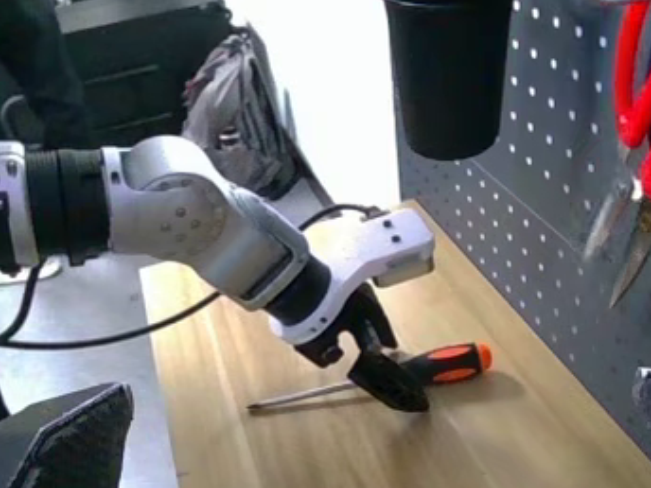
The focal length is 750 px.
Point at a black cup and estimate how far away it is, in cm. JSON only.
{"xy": [447, 17], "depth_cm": 39.0}
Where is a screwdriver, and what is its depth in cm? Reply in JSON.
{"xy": [451, 364], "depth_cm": 54.0}
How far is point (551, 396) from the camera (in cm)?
52.3
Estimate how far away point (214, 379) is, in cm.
59.3
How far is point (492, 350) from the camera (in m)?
0.569
